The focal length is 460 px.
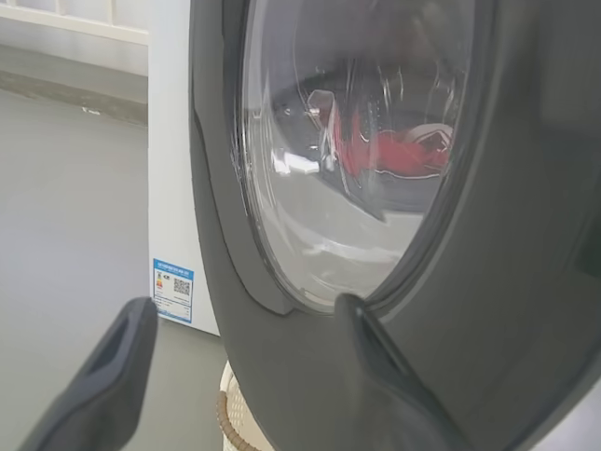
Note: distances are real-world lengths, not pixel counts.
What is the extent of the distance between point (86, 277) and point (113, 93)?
75.6 cm

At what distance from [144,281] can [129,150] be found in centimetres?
59.6

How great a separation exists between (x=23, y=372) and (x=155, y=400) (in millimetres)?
203

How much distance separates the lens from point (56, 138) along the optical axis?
1.26 meters

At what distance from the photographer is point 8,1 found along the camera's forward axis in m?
1.36

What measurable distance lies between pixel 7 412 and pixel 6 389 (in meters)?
0.04

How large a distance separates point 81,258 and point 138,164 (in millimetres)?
435

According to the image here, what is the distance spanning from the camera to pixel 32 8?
1.38 m

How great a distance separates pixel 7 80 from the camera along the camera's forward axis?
4.650 feet

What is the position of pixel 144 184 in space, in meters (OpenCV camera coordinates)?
(-0.396, -0.105, 1.141)

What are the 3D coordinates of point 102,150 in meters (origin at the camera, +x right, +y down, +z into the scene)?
(-0.557, -0.212, 1.255)

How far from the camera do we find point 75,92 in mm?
1381

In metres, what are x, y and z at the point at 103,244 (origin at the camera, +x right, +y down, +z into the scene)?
(-0.404, 0.040, 0.900)

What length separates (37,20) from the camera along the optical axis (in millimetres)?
1382

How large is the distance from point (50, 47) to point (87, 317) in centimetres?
116.6

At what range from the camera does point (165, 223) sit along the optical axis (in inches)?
24.69

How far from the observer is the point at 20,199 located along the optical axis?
977mm

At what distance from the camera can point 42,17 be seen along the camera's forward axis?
1.38m
